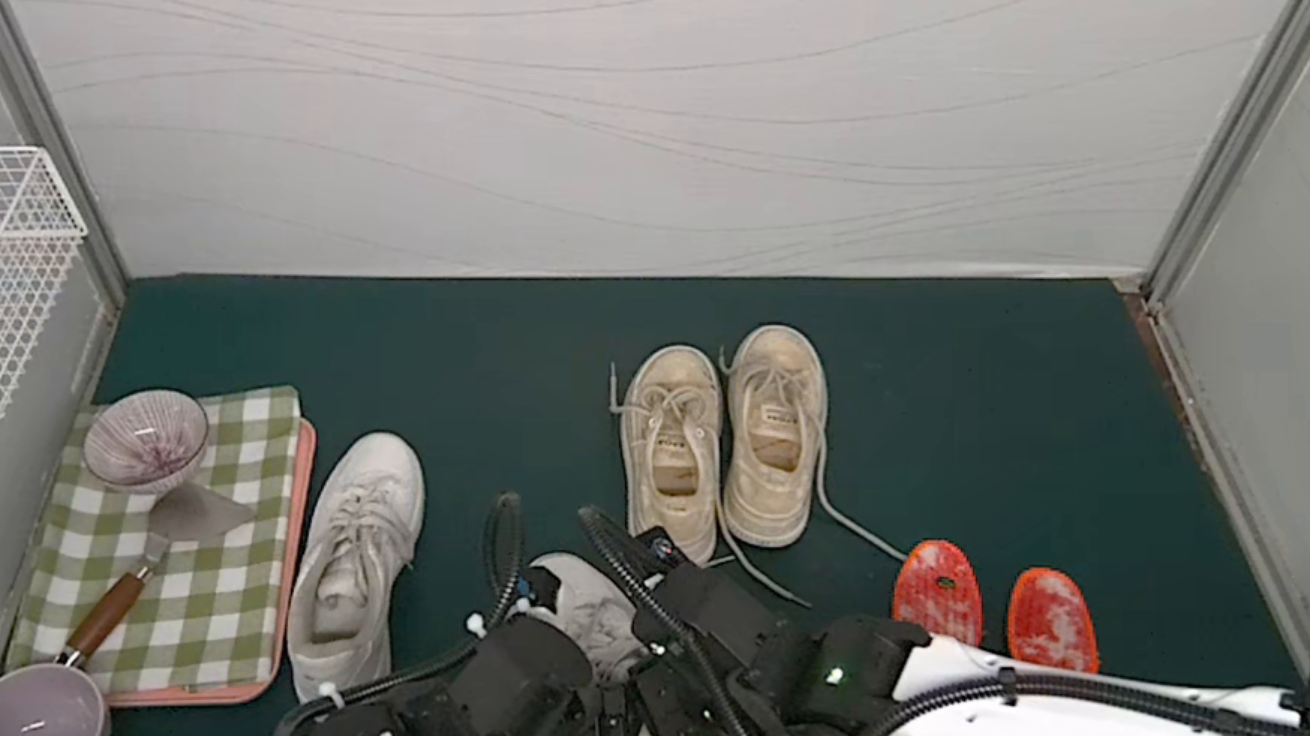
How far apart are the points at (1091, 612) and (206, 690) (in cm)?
77.1
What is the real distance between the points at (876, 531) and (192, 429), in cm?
66.6
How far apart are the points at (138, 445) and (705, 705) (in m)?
0.686
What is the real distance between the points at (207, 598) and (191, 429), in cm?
18.0
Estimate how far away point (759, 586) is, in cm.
100.1
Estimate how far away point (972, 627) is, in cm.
96.3
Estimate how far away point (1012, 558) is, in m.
1.007
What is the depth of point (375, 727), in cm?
60.9
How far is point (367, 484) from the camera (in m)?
0.984
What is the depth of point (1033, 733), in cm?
51.9
